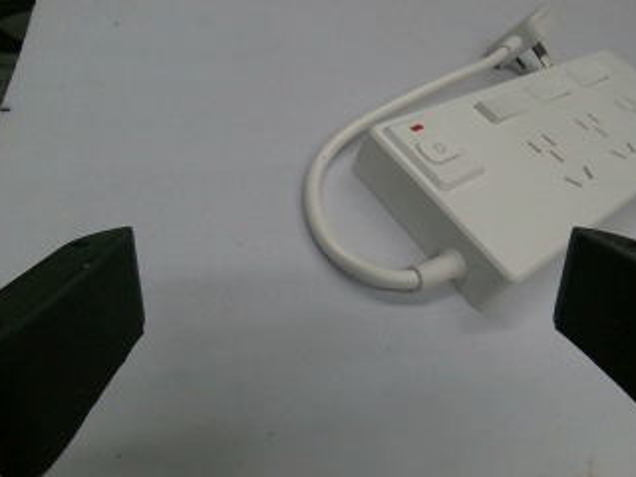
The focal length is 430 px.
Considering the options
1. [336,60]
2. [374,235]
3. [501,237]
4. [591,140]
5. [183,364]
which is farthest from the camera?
[336,60]

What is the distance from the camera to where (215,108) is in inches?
8.12

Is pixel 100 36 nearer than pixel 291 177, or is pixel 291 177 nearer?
pixel 291 177

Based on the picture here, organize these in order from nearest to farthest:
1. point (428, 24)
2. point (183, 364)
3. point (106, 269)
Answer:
1. point (106, 269)
2. point (183, 364)
3. point (428, 24)

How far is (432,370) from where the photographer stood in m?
0.152

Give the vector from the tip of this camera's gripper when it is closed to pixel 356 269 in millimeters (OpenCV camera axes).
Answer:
(4, 9, 50)

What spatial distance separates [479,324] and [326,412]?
71mm

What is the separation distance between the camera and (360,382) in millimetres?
144

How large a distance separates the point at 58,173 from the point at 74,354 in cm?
12.2

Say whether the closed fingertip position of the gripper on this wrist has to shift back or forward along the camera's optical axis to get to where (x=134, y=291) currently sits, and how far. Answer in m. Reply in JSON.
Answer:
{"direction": "back", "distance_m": 0.023}

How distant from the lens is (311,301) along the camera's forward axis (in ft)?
0.518

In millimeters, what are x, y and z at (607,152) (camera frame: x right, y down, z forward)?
(143, -43, 212)

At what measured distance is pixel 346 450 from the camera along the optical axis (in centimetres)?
13.1

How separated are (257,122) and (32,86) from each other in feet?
0.324

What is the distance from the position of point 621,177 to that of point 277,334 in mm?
177

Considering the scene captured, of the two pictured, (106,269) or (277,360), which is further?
(277,360)

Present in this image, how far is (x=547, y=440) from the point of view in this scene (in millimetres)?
146

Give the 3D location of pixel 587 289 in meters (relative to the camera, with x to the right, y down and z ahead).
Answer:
(0.054, 0.010, 0.086)

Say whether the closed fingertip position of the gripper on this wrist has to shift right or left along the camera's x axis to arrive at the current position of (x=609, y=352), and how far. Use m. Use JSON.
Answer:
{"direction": "right", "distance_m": 0.045}

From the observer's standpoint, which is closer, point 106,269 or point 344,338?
point 106,269

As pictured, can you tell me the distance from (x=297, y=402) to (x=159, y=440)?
0.041m

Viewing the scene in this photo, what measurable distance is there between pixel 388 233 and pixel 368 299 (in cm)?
3.4

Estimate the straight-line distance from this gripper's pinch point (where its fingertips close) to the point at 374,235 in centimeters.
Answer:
7.2

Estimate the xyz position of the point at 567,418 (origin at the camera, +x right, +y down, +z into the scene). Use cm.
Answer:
(8.9, 6.4, 15.3)

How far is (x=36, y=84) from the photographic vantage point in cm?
19.1

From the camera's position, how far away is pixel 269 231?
0.172 m

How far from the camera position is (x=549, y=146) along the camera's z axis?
20.3 centimetres
